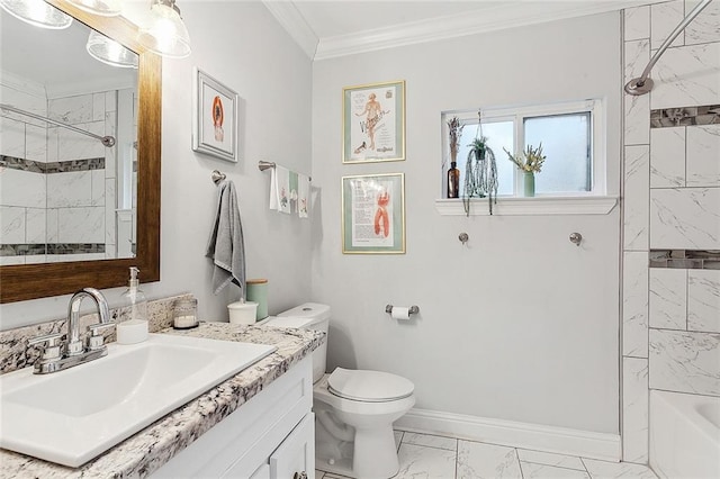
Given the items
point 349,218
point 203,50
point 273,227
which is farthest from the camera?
point 349,218

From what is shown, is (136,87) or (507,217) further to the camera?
(507,217)

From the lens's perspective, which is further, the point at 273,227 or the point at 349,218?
the point at 349,218

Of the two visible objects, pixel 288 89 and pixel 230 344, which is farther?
pixel 288 89

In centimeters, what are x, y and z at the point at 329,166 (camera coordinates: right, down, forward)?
(-20, -47, 238)

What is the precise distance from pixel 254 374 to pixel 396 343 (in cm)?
150

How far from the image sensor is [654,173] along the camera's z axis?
6.06ft

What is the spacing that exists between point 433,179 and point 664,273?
126 centimetres

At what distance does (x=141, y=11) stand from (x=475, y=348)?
215 centimetres

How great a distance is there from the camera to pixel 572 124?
207 cm

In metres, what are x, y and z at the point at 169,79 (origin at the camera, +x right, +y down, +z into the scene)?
(-0.68, -0.57, 1.31)

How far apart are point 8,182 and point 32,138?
0.41 ft

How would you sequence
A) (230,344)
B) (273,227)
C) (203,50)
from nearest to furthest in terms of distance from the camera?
1. (230,344)
2. (203,50)
3. (273,227)

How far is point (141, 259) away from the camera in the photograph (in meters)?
1.19

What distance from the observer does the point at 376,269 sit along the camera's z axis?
7.49 feet

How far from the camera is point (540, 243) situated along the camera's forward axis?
6.59 feet

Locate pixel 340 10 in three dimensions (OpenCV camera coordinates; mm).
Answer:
(-110, -1281, 2051)

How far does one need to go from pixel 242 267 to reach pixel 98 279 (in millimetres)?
519

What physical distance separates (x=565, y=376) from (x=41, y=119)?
7.93 ft

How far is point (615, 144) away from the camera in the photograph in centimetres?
190

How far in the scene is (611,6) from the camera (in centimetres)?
189

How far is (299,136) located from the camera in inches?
88.2

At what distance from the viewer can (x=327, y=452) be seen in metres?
1.86
